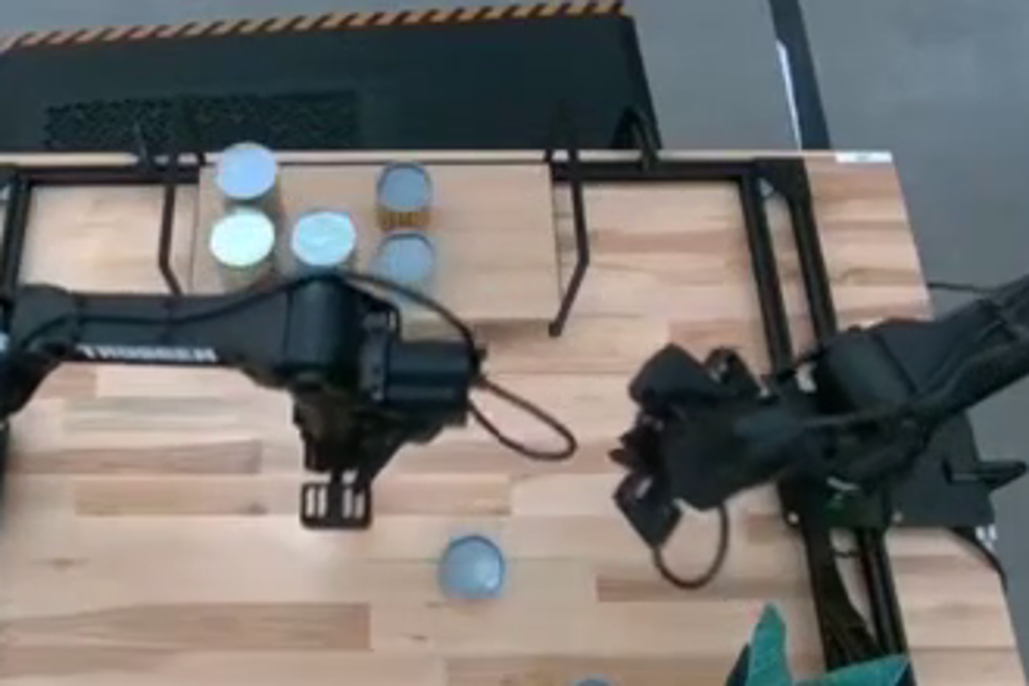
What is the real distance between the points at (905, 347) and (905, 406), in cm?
4.3
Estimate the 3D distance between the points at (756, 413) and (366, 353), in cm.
26.8
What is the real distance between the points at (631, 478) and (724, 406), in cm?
9.0
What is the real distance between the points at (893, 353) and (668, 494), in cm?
19.4
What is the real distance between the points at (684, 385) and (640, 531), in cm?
11.7
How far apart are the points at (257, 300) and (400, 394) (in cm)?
12.1
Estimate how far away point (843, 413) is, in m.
0.656
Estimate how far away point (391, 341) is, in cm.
68.5
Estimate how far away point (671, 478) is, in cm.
77.1
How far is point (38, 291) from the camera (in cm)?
66.4
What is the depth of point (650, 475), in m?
0.756
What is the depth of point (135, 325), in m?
0.649
